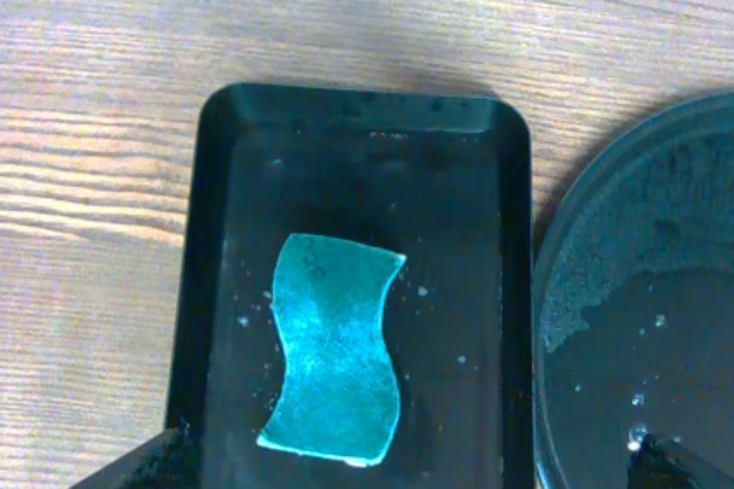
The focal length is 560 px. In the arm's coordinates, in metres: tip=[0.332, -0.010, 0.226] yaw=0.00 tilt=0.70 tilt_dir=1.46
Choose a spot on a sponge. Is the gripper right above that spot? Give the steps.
Sponge: at (334, 349)
Where the gripper would land: (373, 420)
Error right in the image ≈ -0.022 m
Error up in the image ≈ 0.036 m
Image right, in the arm's axes = (cos(yaw), sin(yaw)) = (cos(0.00), sin(0.00)) = (1.000, 0.000)
Image up, in the arm's axes = (-sin(yaw), cos(yaw)) = (0.000, 1.000)
Move = error right × image right + error up × image up = -0.022 × (1.000, 0.000) + 0.036 × (0.000, 1.000) = (-0.022, 0.036) m
Target = tip + move = (0.332, -0.010) + (-0.022, 0.036) = (0.310, 0.026) m
Distance to move = √((-0.022)² + 0.036²) = 0.042 m
Lined up (within 0.02 m)? 0.042 ≥ 0.02, so no
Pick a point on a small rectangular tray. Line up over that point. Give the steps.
Small rectangular tray: at (360, 142)
Where the gripper would land: (373, 420)
Error right in the image ≈ -0.013 m
Error up in the image ≈ 0.167 m
Image right, in the arm's axes = (cos(yaw), sin(yaw)) = (cos(0.00), sin(0.00)) = (1.000, 0.000)
Image up, in the arm's axes = (-sin(yaw), cos(yaw)) = (0.000, 1.000)
Move = error right × image right + error up × image up = -0.013 × (1.000, 0.000) + 0.167 × (0.000, 1.000) = (-0.013, 0.167) m
Target = tip + move = (0.332, -0.010) + (-0.013, 0.167) = (0.319, 0.157) m
Distance to move = √((-0.013)² + 0.167²) = 0.168 m
Lined up already (within 0.02 m)? 0.168 ≥ 0.02, so no
